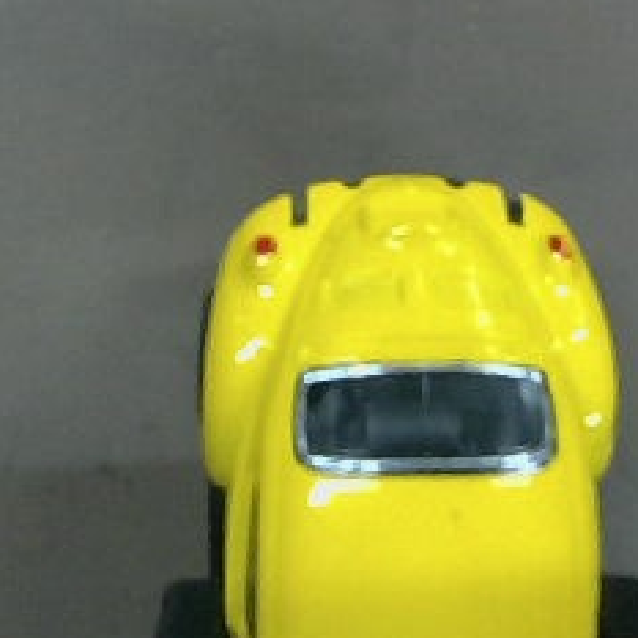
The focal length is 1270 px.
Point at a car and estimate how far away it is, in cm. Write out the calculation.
Location: (409, 390)
Endpoints: (220, 514), (598, 514)
Span in pixels = 598 - 220 = 378 px
Real span ≈ 4.1 cm
Depth = focal length · real span / span in pixels = 1270 · 4.1 / 378 = 13.8 cm
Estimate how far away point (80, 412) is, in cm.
17.1
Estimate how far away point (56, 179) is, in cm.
16.6
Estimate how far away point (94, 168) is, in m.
0.166
